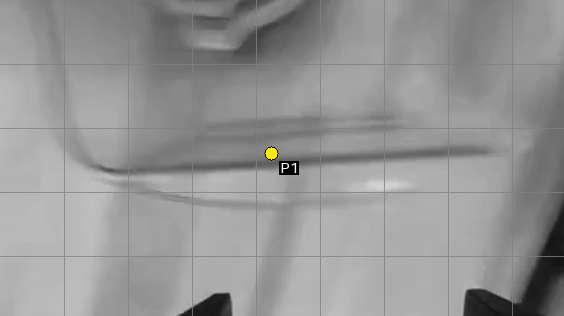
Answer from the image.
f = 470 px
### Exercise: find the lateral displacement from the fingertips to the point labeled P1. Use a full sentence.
The sideways correction needed to align the end effector with the point labeled P1 is 1in left.

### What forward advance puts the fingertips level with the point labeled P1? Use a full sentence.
The approach depth from the fingertips to the point labeled P1 is about 6in.

